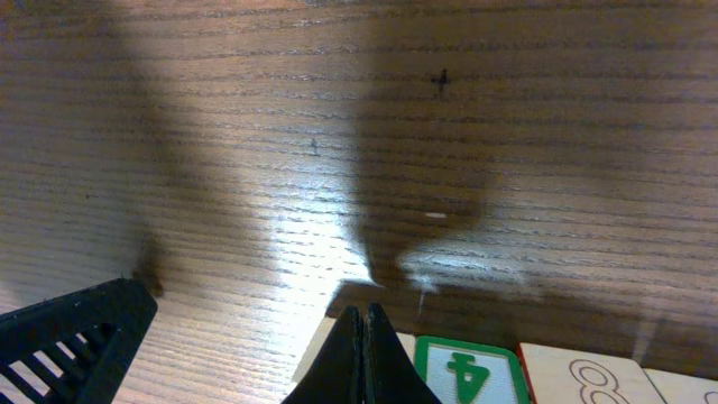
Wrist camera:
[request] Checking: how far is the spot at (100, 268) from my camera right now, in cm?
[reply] 13.2 centimetres.
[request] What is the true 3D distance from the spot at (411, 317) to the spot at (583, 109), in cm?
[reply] 7.2 centimetres.
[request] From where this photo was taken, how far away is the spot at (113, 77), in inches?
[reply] 4.2 inches.
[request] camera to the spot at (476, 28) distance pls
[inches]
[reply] 3.3 inches.
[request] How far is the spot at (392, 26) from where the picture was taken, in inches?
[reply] 3.4 inches.
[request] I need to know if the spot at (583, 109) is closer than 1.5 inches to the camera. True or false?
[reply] False.
